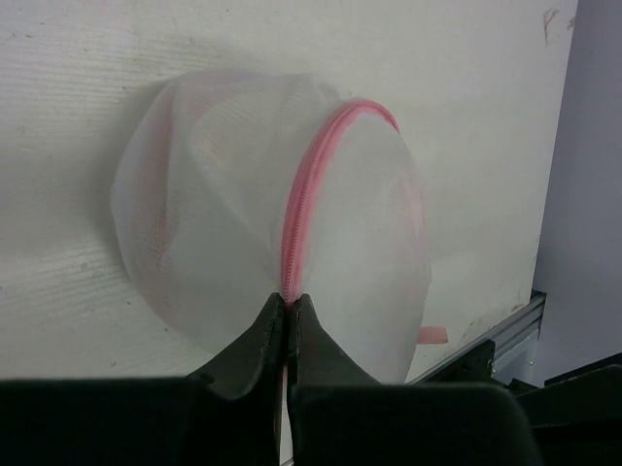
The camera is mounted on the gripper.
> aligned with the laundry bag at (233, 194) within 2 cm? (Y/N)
N
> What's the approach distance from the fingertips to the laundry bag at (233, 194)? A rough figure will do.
9 cm
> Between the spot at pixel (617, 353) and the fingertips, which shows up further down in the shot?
the spot at pixel (617, 353)
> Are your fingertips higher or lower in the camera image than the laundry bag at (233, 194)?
lower
